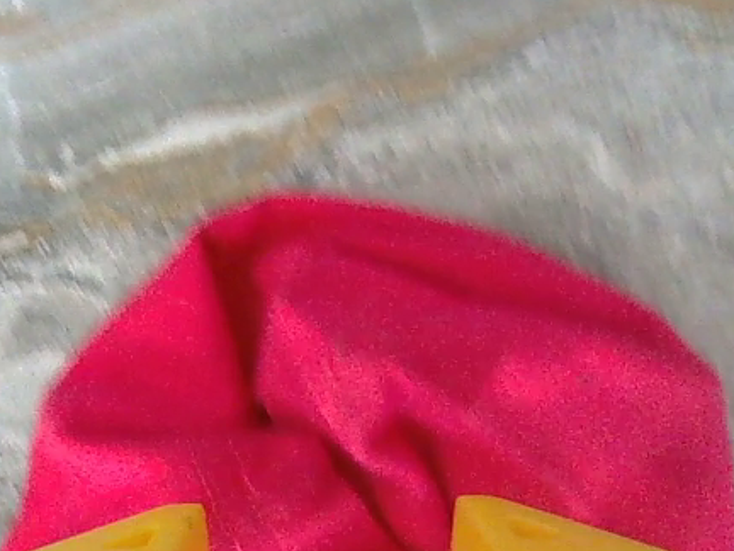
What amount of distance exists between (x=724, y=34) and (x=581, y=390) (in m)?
0.07

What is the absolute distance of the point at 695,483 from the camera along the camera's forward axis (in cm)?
10.3

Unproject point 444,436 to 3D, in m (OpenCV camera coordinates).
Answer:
(0.012, 0.025, 0.104)

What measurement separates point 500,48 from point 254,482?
8.8cm

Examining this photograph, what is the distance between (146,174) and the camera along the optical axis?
140 mm

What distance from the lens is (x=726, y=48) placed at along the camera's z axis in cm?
11.5

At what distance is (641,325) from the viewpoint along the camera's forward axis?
0.11 m

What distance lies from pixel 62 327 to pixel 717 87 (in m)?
0.14

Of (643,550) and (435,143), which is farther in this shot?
(435,143)

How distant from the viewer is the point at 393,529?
11.0cm

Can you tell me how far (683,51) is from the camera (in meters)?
0.12

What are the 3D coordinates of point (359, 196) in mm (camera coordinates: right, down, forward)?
(-2, -15, 130)

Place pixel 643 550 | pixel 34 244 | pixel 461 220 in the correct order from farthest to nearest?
pixel 34 244 > pixel 461 220 > pixel 643 550

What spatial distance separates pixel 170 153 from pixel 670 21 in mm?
98

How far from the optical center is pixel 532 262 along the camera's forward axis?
114 millimetres

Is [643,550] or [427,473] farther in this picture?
[427,473]

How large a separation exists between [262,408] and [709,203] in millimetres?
84

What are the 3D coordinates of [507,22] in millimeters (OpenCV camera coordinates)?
(25, -46, 123)

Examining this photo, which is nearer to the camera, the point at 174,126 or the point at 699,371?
the point at 699,371

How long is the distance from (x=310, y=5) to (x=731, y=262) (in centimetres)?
9.0

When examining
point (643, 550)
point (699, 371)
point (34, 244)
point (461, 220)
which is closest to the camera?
point (643, 550)

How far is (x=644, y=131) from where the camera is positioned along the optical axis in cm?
11.8

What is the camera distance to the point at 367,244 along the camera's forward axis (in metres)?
0.12
